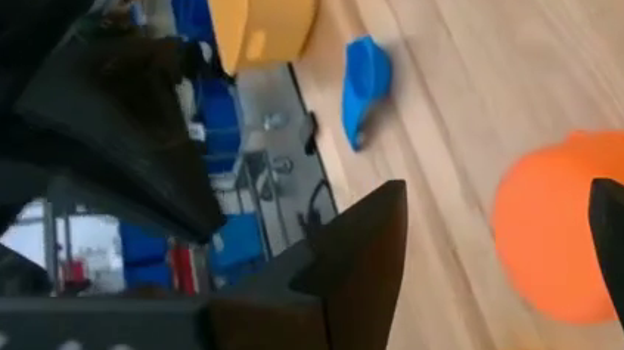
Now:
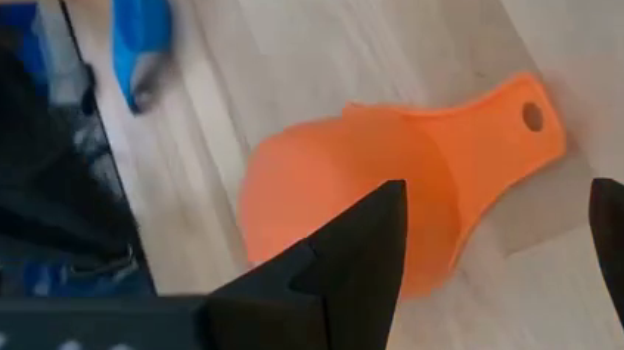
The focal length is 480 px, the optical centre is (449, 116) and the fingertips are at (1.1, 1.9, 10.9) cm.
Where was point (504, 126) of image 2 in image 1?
out of view
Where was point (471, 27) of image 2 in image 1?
out of view
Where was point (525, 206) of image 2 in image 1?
out of view
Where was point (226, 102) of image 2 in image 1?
[443, 134]
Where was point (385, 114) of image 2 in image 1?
[613, 138]
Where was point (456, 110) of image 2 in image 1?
out of view
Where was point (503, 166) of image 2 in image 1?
out of view
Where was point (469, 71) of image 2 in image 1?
out of view
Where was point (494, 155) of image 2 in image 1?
out of view
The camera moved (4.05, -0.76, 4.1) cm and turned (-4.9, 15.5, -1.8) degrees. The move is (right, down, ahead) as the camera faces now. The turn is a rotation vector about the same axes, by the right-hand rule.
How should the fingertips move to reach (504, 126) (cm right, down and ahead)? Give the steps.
Match in image 1: out of view, so can't triangulate
Depth by eye ≈ 15.4 cm
Right of the camera = (x − centre x) × depth ÷ focal length = (504 − 449) × 15.4 ÷ 480 = 1.8 cm
Down from the camera = (y − centre y) × depth ÷ focal length = (126 − 116) × 15.4 ÷ 480 = 0.3 cm
Offset = (right, down, depth) − fingertips = (1.8, 0.3, 15.4) − (1.1, 1.9, 10.9) = (0.7, -1.6, 4.5) cm
Would the fingertips close on that exact spot? no
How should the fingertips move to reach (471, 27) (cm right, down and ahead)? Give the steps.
Match in image 1: out of view, so can't triangulate
Depth by eye ≈ 16.9 cm
Right of the camera = (x − centre x) × depth ÷ focal length = (471 − 449) × 16.9 ÷ 480 = 0.8 cm
Down from the camera = (y − centre y) × depth ÷ focal length = (27 − 116) × 16.9 ÷ 480 = -3.1 cm
Offset = (right, down, depth) − fingertips = (0.8, -3.1, 16.9) − (1.1, 1.9, 10.9) = (-0.3, -5.0, 6.0) cm
Would the fingertips close on that exact spot? no
